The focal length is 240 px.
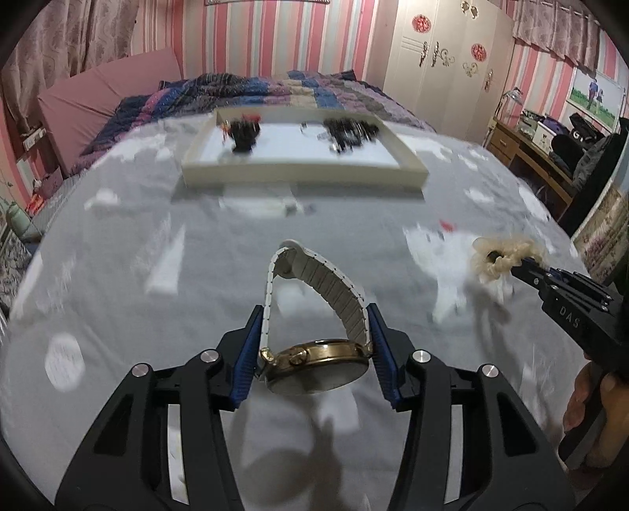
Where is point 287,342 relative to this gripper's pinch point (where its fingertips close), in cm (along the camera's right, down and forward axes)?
(-1.9, 3.2, 3.8)

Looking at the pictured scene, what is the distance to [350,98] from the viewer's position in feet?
4.63

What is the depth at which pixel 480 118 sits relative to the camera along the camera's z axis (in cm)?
211.1

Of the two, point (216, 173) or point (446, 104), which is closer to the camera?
point (216, 173)

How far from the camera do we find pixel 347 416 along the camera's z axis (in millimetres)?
135

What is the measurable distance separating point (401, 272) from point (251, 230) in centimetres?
15.2

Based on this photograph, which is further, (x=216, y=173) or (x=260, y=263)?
(x=216, y=173)

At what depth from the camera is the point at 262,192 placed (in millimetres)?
277

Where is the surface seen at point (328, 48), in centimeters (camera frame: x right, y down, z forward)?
(16.6, -226.5, 202.9)

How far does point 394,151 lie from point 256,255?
1.043 ft

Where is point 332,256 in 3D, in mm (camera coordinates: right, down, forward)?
(17, 5, 226)

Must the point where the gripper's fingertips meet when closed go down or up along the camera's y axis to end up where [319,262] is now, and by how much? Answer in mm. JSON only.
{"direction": "up", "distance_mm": 28}

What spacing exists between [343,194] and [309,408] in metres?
0.24

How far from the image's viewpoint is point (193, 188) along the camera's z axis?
0.27 m

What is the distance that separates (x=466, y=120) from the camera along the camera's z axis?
84.83 inches

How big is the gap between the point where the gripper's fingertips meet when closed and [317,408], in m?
0.07

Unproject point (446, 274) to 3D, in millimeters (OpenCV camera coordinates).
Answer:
(139, 25, 227)

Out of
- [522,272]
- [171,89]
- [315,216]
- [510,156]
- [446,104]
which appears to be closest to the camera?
[522,272]

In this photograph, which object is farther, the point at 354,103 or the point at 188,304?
the point at 354,103

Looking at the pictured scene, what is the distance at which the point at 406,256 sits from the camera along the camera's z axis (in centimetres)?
23.7

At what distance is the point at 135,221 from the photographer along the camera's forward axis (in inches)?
8.83

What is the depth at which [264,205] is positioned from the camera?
0.26m

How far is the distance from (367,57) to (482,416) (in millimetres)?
3136

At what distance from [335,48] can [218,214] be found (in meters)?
2.89

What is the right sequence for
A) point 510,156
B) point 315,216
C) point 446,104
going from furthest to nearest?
point 446,104 > point 510,156 > point 315,216

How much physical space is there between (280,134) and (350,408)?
0.42 m

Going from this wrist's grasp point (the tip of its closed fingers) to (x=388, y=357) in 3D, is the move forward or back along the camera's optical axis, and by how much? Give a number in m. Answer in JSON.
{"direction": "back", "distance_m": 0.053}
